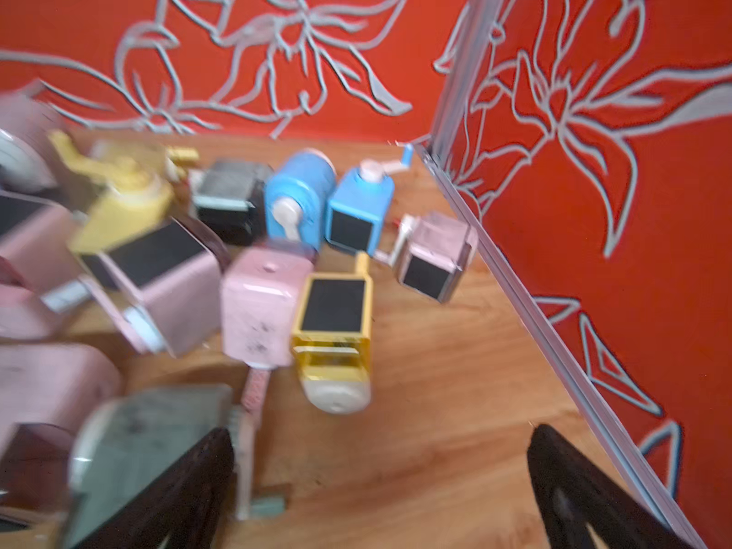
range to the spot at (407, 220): 13.4 inches
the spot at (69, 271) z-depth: 9.4 inches
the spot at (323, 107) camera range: 20.6 inches
